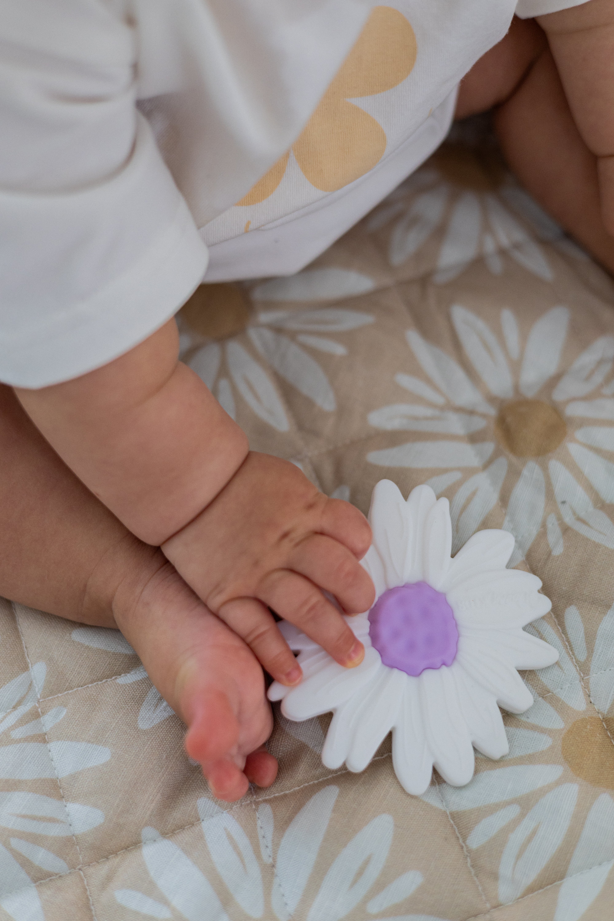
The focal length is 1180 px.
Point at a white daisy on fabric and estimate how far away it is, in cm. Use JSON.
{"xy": [426, 648], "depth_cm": 44.4}
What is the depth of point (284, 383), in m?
0.534
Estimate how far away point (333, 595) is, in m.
0.452
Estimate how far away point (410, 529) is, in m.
0.469
